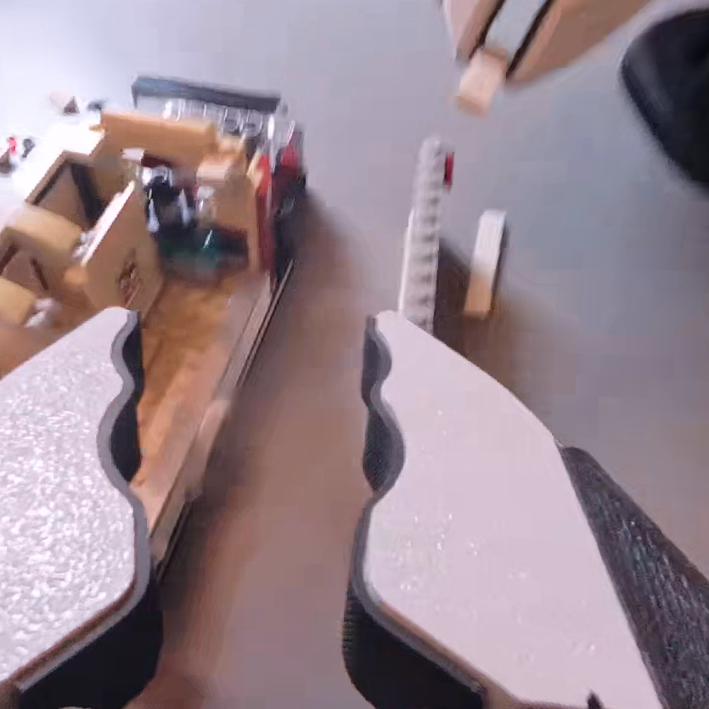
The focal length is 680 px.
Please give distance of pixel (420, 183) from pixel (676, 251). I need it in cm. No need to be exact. about 10 cm
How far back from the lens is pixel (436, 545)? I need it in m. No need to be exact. about 0.08 m
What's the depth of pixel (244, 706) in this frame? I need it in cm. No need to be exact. about 17 cm
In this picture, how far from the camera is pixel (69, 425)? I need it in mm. about 91 mm
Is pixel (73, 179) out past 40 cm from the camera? no
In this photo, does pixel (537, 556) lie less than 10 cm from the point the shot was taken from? yes
